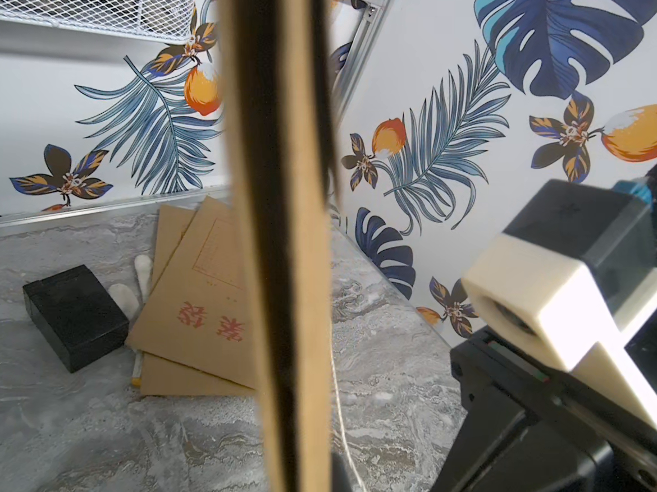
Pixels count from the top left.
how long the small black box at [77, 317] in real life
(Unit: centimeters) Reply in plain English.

10.8 centimeters or so.

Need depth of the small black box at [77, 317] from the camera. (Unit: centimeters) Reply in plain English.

Around 42.6 centimeters.

